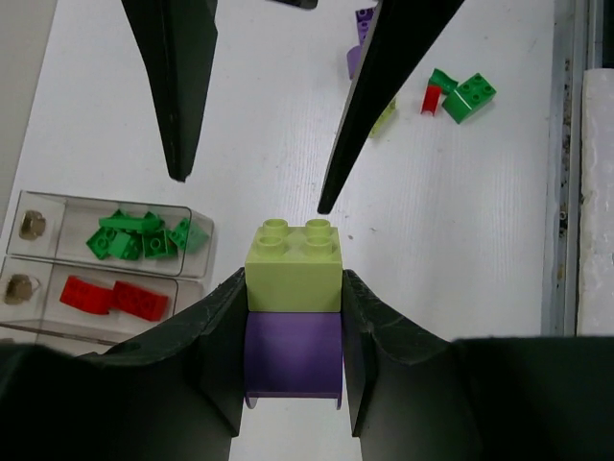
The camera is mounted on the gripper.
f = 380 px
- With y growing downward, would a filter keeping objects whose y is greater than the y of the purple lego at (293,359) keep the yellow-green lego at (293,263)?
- no
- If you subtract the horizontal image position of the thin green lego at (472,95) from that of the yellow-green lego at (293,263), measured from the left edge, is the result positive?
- no
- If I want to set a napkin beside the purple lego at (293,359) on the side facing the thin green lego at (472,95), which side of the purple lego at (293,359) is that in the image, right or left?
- right
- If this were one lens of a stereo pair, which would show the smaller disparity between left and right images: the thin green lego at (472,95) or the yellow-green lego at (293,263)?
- the thin green lego
